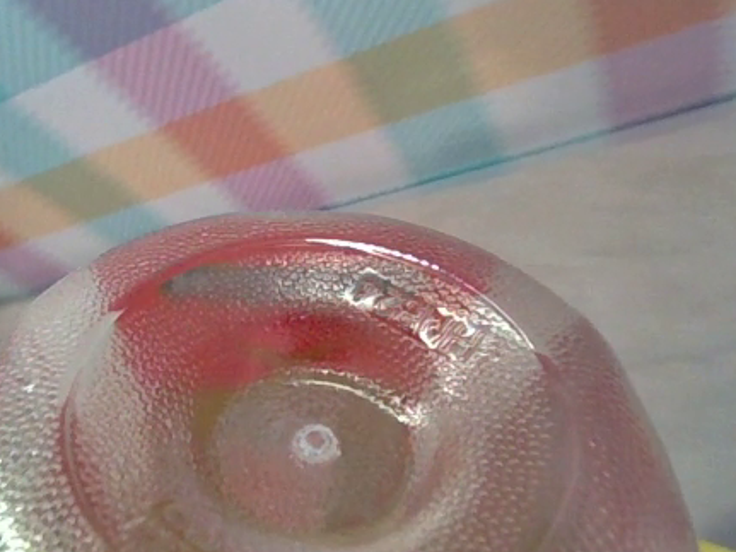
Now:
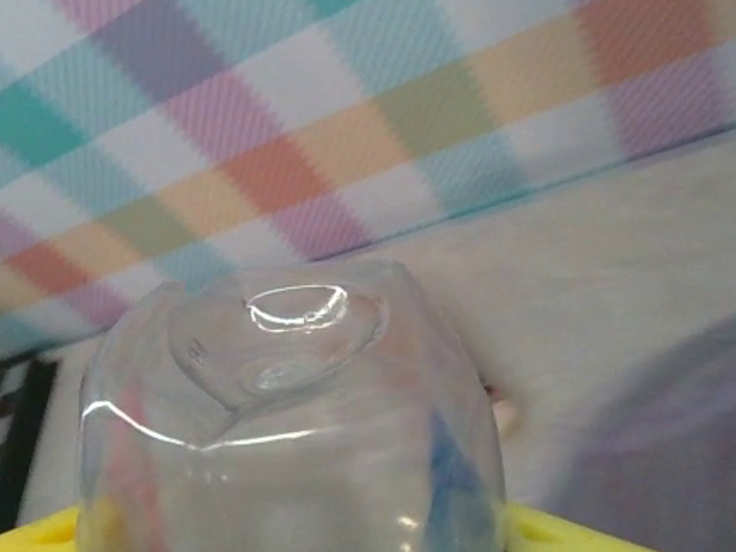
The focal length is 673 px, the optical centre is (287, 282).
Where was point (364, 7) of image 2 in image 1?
out of view
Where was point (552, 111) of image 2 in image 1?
[540, 79]
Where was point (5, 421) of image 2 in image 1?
out of view
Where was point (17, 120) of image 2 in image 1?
out of view
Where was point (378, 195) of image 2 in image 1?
[341, 161]
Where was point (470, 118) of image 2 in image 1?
[449, 84]
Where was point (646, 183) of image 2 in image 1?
[633, 160]
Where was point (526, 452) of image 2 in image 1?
hidden
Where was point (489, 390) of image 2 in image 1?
hidden
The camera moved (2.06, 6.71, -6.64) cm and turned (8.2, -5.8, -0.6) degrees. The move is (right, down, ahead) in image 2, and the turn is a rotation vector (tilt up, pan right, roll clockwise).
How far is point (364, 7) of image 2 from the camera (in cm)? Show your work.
Match in image 1: out of view, so can't triangulate
Depth by eye ≈ 52.0 cm
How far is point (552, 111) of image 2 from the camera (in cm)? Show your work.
Match in image 1: (540, 79)
Lens distortion: small
With the camera's turn undone = (540, 79) rotated by (-8.2, 5.8, 0.6) degrees = (613, 177)
Disparity in y = 177 - 111 = 66 px
Pixels from centre = 177 - 282 = -105 px
Depth = (focal length × move down - pixels from centre × move ahead) / disparity = (673 × 6.71 - (-105) × (-6.64)) / 66 = (4515.83 - 697.2) / 66 = 3818.63 / 66 = 57.9 cm
